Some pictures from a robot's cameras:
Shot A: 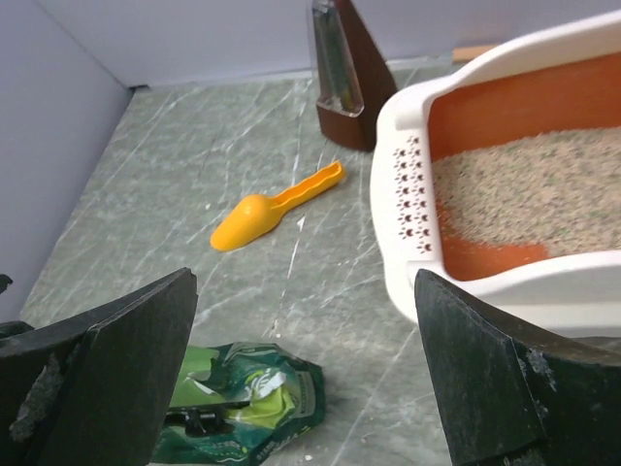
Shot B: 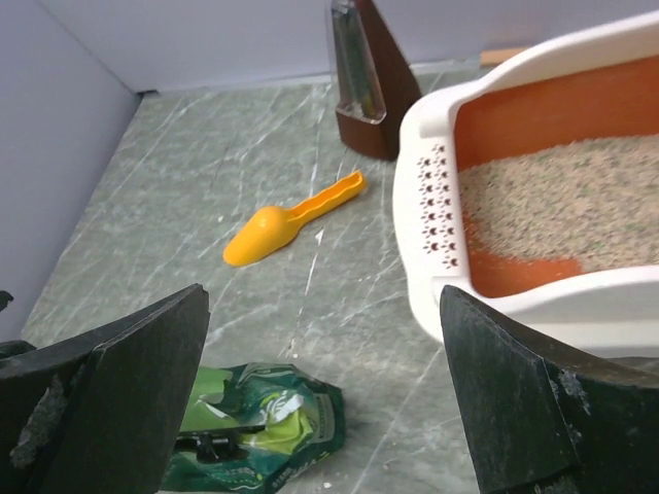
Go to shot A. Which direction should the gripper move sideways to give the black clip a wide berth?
Right.
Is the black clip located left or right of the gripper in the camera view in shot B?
Left.
